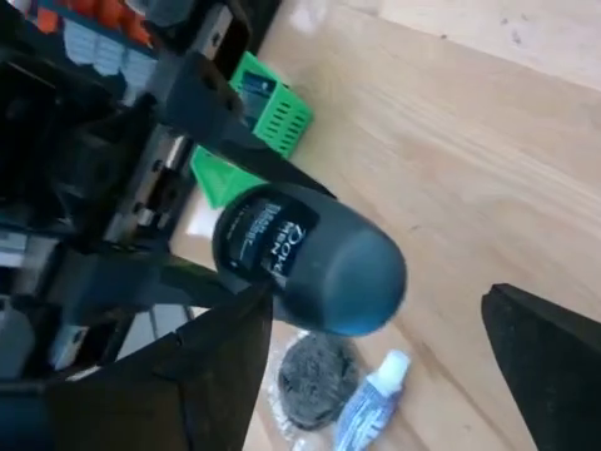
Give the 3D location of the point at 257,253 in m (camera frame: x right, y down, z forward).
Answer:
(-0.014, 0.009, 0.132)

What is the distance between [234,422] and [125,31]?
2.67 m

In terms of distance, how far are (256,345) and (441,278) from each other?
0.21 meters

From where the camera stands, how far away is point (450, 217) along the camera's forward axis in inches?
10.75

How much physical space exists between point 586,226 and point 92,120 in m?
0.24

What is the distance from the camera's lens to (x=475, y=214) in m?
0.26

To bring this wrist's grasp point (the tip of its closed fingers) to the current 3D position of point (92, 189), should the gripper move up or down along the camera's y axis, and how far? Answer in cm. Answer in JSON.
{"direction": "up", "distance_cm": 3.3}

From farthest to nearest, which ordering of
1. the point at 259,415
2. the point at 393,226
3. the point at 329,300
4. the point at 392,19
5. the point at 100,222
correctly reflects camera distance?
the point at 259,415, the point at 392,19, the point at 393,226, the point at 100,222, the point at 329,300

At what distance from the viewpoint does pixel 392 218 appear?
314 mm

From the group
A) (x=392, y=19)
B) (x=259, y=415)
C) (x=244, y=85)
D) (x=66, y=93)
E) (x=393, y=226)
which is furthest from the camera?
(x=244, y=85)

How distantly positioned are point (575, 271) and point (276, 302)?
0.567 feet

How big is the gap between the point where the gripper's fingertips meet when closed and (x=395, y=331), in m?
0.20

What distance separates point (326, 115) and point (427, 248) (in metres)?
0.19

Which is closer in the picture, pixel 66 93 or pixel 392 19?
pixel 66 93

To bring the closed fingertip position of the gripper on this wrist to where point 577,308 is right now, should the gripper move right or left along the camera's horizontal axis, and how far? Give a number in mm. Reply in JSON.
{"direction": "right", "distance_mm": 126}

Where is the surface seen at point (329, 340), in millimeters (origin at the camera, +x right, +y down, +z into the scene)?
(25, 95, 334)

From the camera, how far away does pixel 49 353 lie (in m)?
0.17

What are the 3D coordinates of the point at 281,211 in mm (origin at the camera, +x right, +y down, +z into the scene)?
(-6, -5, 134)

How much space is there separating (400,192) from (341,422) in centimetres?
17.5

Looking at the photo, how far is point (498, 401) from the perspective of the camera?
0.22 m

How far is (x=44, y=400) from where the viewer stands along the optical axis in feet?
0.12

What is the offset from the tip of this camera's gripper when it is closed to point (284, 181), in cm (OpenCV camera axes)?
(-2.7, -3.7, 5.4)

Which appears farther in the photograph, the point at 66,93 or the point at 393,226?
the point at 393,226

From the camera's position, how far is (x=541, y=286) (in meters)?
0.22

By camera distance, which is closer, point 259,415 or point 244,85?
point 259,415

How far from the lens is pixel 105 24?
2.27 meters

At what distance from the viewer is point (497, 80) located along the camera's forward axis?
0.26 m
